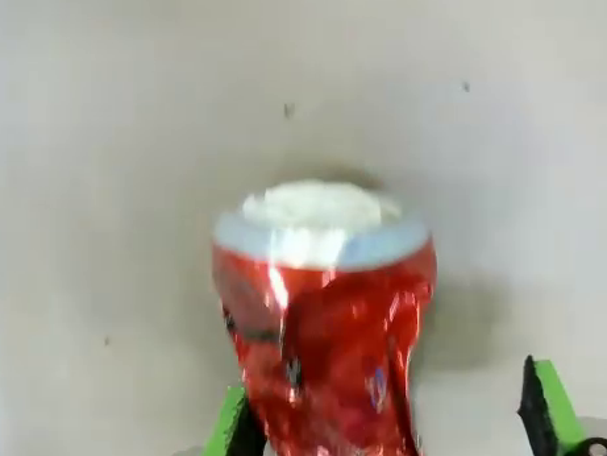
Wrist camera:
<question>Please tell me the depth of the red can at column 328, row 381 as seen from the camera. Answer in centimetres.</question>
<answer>Roughly 10.4 cm</answer>
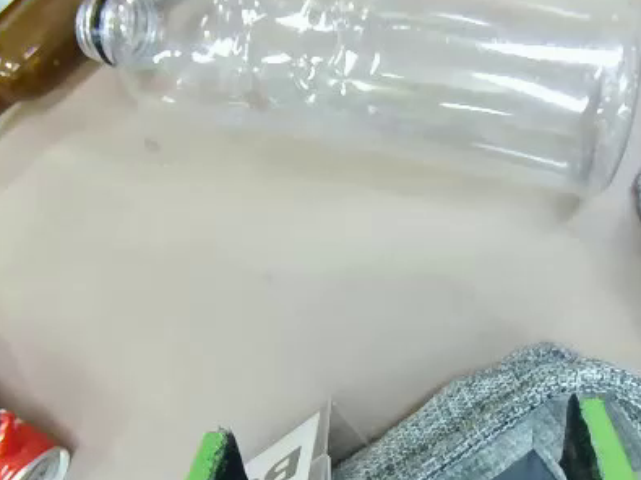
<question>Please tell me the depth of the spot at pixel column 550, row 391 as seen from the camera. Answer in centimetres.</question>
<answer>Roughly 15.1 cm</answer>
